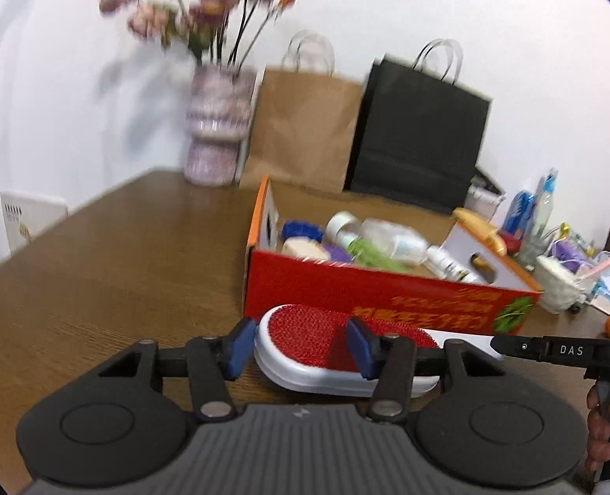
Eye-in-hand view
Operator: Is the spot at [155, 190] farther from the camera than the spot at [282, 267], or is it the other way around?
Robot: the spot at [155, 190]
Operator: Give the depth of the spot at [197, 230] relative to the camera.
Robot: 36.7 cm
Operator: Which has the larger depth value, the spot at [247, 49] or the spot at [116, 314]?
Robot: the spot at [247, 49]
